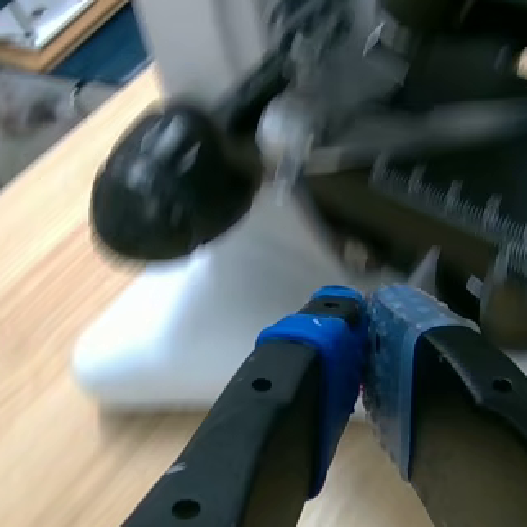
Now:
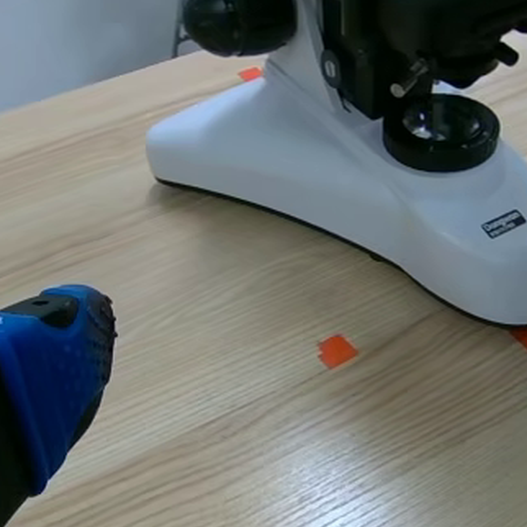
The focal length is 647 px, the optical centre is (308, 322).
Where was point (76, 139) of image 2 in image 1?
out of view
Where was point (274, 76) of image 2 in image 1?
[229, 239]
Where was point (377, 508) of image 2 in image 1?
out of view
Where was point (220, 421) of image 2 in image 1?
out of view
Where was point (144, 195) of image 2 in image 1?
[94, 429]
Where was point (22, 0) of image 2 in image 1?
out of view
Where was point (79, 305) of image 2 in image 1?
on the gripper
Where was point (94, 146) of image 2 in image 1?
out of view
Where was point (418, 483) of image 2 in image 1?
out of view
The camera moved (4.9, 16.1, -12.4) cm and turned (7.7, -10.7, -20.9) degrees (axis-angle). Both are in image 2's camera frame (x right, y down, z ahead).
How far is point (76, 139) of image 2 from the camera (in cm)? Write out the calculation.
Match in image 1: out of view, so can't triangulate
Depth by eye ≈ 52.5 cm
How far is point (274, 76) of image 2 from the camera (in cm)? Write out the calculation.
Match in image 1: (229, 239)
Lens distortion: small
With the camera's turn undone = (229, 239) rotated by (-7.7, 10.7, 20.9) degrees = (367, 324)
Shift in y = 324 - 76 = 248 px
Pixels from centre = 324 - 322 = 2 px
Depth = (focal length × move down - pixels from centre × move ahead) / shift = (647 × 16.1 - 2 × (-12.4)) / 248 = (10416.7 - (-24.8)) / 248 = 10441.5 / 248 = 42.1 cm
